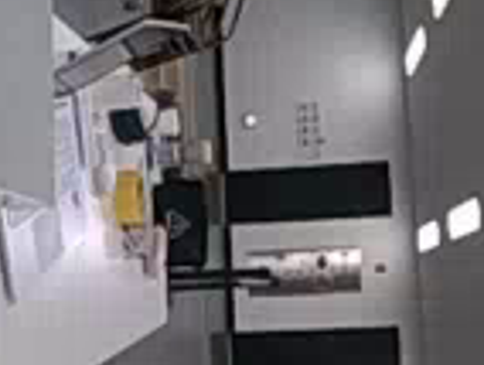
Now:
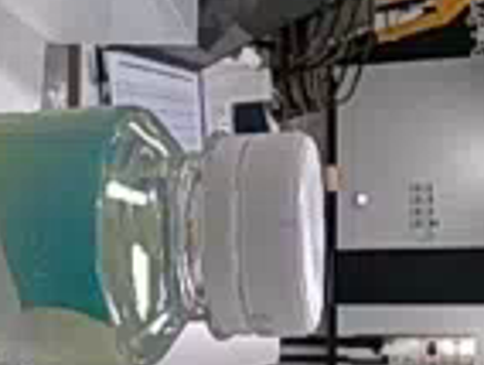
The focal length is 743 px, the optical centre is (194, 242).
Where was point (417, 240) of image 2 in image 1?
[305, 158]
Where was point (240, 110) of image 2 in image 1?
[116, 117]
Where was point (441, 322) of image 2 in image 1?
[329, 236]
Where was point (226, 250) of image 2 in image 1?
out of view
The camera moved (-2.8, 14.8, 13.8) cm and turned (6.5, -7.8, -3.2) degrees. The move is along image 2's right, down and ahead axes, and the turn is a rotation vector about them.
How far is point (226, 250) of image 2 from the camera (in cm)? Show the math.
In image 1: out of view, so can't triangulate
Depth: about 13.6 cm
